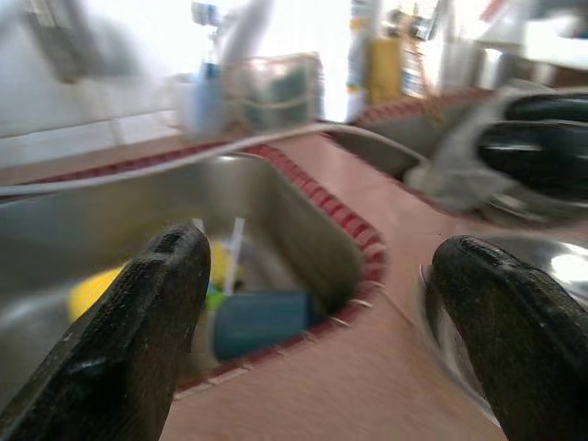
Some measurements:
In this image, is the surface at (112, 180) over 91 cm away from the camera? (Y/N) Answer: N
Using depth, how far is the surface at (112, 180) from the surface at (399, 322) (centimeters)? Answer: 36.3
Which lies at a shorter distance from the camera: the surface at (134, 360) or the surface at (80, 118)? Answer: surface at (134, 360)
